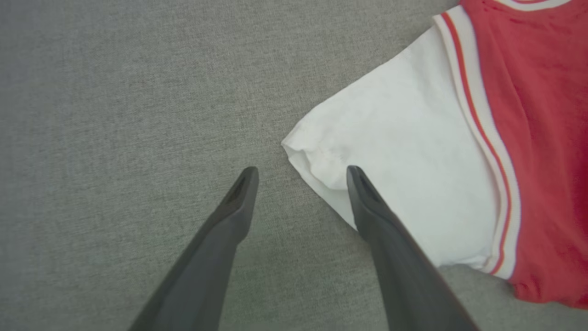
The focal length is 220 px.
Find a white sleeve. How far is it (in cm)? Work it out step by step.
Pixel: (388, 128)
Edges: (354, 82), (480, 266)
Apparent span = √((480 − 354)² + (266 − 82)²) = 223 px
Real span ≈ 13.2 cm
Depth = focal length × real span ÷ apparent span = 220 × 13.2 ÷ 223 = 13.0 cm
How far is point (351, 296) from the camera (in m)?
0.124
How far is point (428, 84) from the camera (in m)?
0.138
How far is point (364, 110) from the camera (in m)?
0.136
